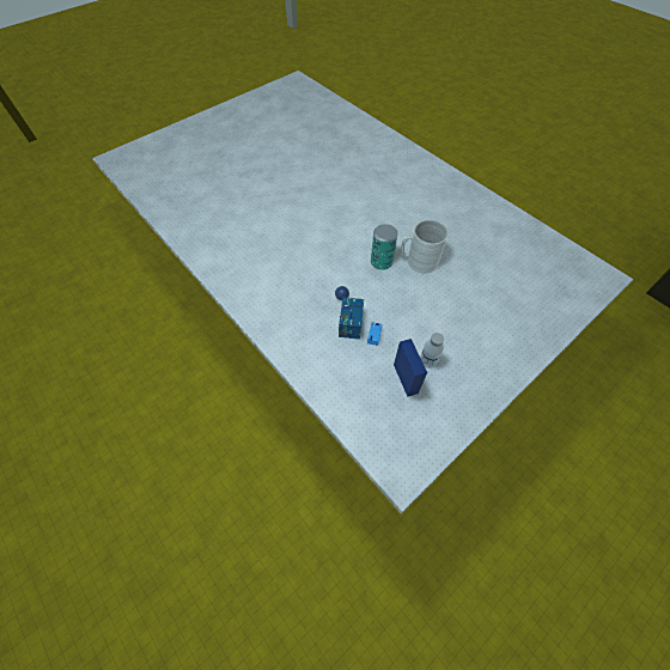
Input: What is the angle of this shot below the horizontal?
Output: 59 deg
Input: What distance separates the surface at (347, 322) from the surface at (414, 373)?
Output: 22.6 cm
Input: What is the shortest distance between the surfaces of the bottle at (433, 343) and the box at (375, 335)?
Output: 10.9 cm
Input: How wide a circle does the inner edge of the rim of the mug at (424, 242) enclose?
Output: 8.5 cm
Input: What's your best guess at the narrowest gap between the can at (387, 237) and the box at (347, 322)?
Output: 15.7 cm
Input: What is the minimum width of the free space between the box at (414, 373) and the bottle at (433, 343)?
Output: 3.8 cm
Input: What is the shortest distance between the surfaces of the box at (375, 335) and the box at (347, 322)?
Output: 2.1 cm
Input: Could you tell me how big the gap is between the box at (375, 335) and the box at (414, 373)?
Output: 6.5 cm
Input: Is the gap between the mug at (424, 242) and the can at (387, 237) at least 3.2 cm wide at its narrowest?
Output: No
